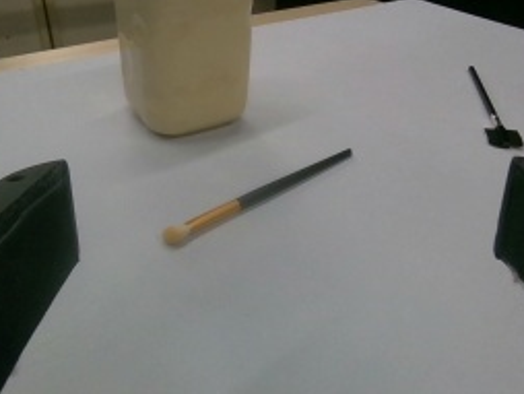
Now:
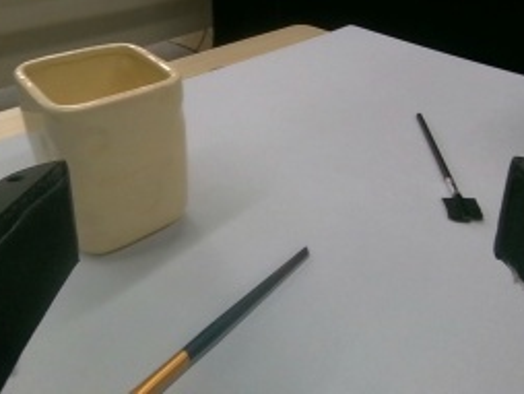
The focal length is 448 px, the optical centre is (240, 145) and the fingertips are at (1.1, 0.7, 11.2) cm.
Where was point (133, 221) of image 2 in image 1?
[198, 109]
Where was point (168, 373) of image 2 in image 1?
[220, 214]
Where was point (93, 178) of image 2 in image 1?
[172, 58]
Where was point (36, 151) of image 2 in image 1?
[122, 49]
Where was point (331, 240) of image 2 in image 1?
[372, 148]
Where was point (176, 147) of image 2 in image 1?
[242, 49]
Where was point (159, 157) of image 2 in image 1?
[227, 52]
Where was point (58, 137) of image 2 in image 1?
[147, 14]
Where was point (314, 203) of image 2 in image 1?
[360, 121]
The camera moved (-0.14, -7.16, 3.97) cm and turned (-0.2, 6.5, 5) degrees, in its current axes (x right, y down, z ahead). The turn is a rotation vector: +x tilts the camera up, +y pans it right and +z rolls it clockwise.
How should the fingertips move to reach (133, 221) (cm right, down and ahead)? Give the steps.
In image 1: (198, 109)
Lens distortion: small
With the camera's turn undone = (198, 109) rotated by (0.2, -6.5, -5) degrees = (143, 113)
Shift in y = 113 - 221 = -108 px
Pixels from centre = 113 - 145 = -32 px
Depth = (focal length * move down - pixels from centre * move ahead) / shift = (448 * (-7.16) - (-32) * 3.97) / (-108) = (-3207.68 - (-127.04)) / (-108) = -3080.64 / (-108) = 28.5 cm
Right of the camera = (x - centre x) * depth / focal length = (133 - 240) * 28.5 / 448 = -6.8 cm
Down from the camera = (y - centre y) * depth / focal length = (221 - 145) * 28.5 / 448 = 4.8 cm
Offset = (right, down, depth) - fingertips = (-6.8, 4.8, 28.5) - (1.1, 0.7, 11.2) = (-7.9, 4.1, 17.3) cm
Would closing now pinch that exact spot? no
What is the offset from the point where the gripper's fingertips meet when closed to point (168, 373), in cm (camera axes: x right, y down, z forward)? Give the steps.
In image 1: (220, 214)
Lens distortion: small
With the camera's turn undone = (220, 214) rotated by (0.2, -6.5, -5) degrees = (175, 217)
Shift in y = 217 - 373 = -156 px
Pixels from centre = 217 - 145 = 72 px
Depth = (focal length * move down - pixels from centre * move ahead) / shift = (448 * (-7.16) - 72 * 3.97) / (-156) = (-3207.68 - 285.84) / (-156) = -3493.52 / (-156) = 22.4 cm
Right of the camera = (x - centre x) * depth / focal length = (168 - 240) * 22.4 / 448 = -3.6 cm
Down from the camera = (y - centre y) * depth / focal length = (373 - 145) * 22.4 / 448 = 11.4 cm
Offset = (right, down, depth) - fingertips = (-3.6, 11.4, 22.4) - (1.1, 0.7, 11.2) = (-4.7, 10.7, 11.2) cm
Would closing now pinch that exact spot? no
